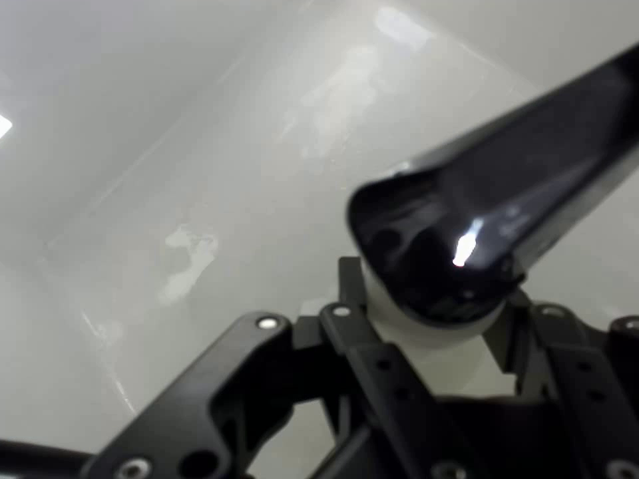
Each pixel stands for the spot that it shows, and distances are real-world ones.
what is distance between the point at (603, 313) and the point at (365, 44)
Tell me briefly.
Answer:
Roughly 0.276 metres.
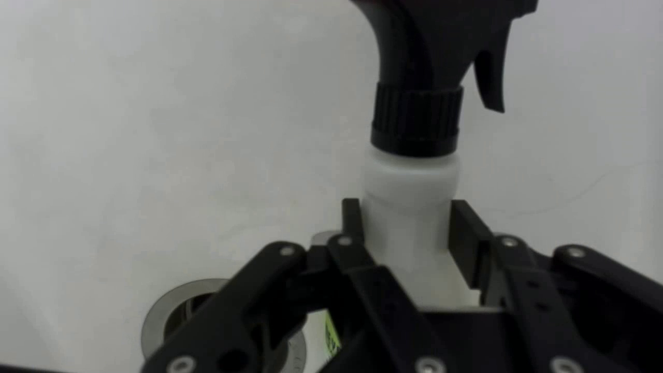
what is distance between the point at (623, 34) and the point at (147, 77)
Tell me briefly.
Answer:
Roughly 0.244 metres.
